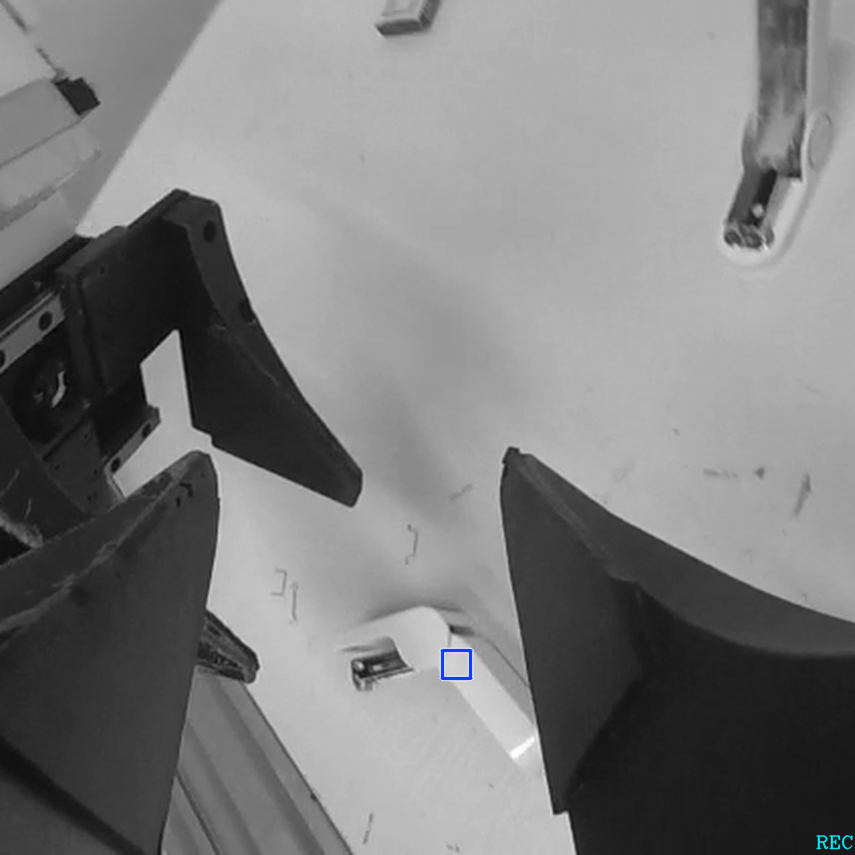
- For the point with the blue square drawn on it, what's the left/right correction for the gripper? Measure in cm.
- Right by 3.8 cm
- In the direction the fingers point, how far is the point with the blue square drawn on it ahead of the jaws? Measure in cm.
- 3.3 cm
